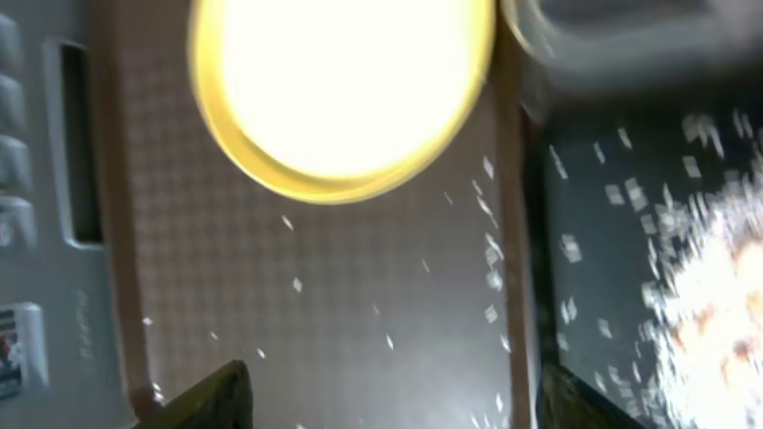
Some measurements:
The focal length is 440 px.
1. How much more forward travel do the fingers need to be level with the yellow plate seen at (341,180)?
18.4 cm
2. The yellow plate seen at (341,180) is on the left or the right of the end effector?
Left
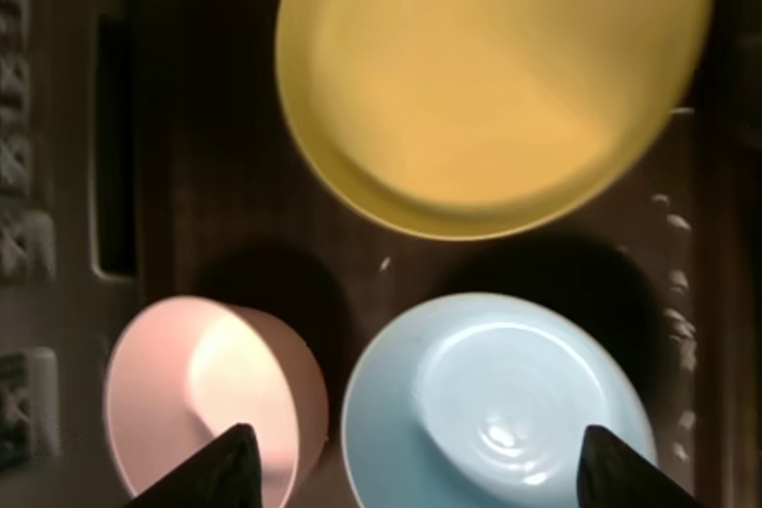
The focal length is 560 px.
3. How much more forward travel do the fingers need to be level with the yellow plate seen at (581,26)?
18.1 cm
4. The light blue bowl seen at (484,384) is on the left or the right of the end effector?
Right
